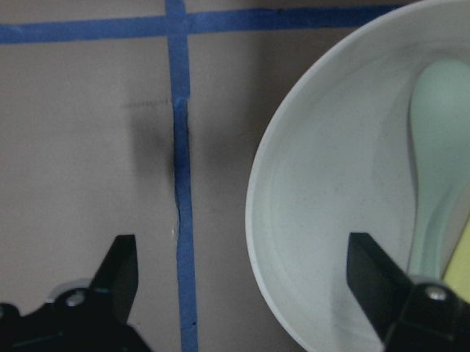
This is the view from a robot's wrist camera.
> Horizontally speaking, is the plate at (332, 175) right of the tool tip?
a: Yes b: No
a
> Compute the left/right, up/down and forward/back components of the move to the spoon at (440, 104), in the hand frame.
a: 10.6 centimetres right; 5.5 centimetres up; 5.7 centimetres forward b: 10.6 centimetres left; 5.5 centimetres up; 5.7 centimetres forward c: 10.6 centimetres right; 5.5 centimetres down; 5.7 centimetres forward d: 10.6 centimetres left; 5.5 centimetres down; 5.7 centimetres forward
a
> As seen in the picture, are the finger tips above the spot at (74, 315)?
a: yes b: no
a
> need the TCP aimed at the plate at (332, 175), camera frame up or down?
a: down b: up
b
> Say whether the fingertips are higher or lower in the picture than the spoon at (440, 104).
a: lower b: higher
a
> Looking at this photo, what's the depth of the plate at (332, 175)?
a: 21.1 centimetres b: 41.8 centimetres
a
